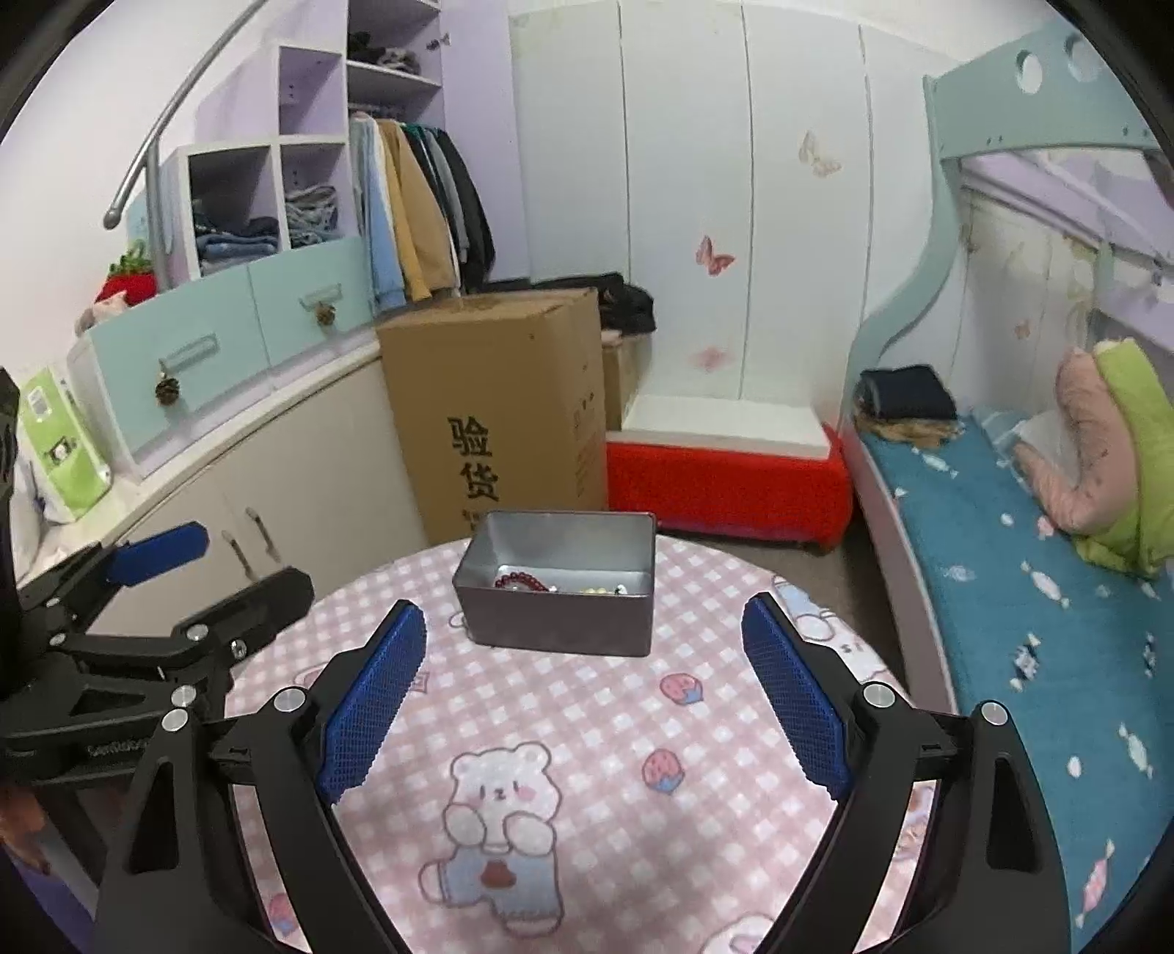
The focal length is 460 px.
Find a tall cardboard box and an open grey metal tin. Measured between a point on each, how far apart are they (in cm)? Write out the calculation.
Tall cardboard box: at (507, 410), depth ≈ 94.4 cm
Open grey metal tin: at (560, 624), depth ≈ 31.4 cm
Difference across the image ≈ 29.6 cm
Depth difference = 94.4 - 31.4 = 63.0 cm
Total distance = sqrt(difference across the image^2 + depth difference^2) = sqrt(29.6^2 + 63.0^2) = 69.6 cm
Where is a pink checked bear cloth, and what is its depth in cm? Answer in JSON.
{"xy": [587, 742], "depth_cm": 26.8}
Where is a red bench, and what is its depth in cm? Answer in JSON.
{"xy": [726, 478], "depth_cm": 129.5}
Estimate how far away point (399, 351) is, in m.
0.938
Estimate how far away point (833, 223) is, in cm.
108.7
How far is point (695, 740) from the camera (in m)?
0.261
